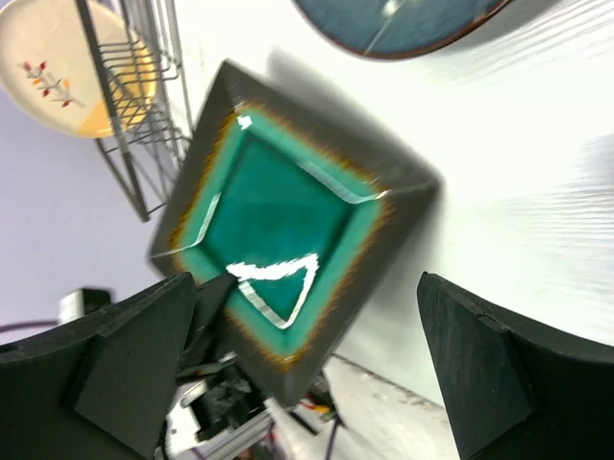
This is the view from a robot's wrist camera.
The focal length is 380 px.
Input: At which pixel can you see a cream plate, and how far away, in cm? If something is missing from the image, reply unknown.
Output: (x=58, y=66), 53.2 cm
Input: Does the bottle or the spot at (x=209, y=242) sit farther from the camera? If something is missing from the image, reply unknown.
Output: unknown
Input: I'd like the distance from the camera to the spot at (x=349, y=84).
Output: 25.4 cm
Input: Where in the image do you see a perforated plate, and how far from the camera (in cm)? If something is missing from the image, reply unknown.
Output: unknown
